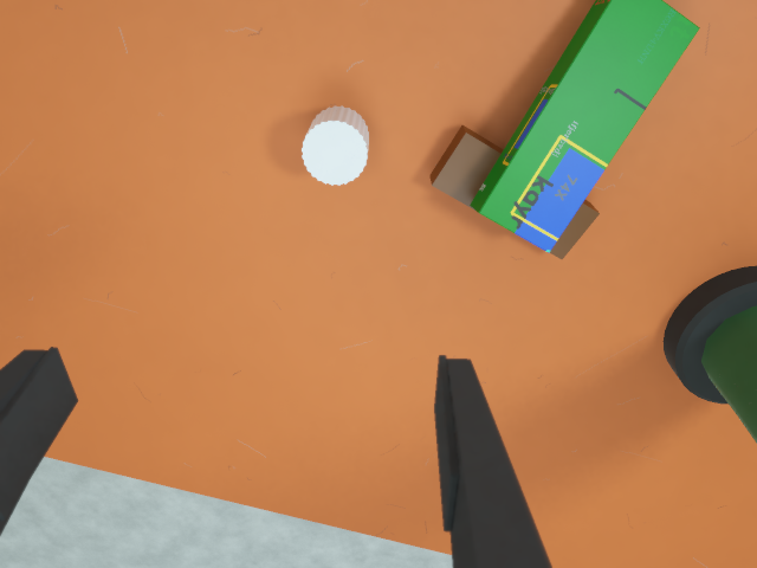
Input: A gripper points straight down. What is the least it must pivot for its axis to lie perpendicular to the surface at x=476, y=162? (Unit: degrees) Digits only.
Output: 0
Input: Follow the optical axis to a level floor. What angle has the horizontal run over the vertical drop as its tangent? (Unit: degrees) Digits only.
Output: 29
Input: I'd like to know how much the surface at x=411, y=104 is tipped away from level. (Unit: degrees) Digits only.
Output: 0
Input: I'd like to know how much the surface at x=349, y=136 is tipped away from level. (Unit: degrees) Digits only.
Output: 0
